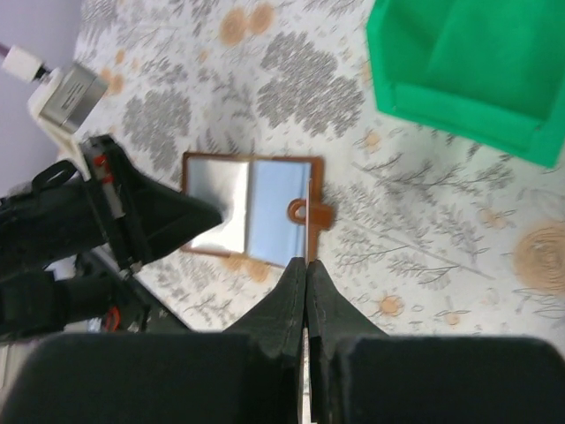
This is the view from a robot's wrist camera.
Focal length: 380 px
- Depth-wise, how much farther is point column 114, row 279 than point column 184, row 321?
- Roughly 8.9 centimeters.
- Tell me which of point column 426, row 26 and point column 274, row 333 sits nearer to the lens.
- Point column 274, row 333.
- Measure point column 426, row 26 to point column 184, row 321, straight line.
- Roughly 39.8 centimeters.
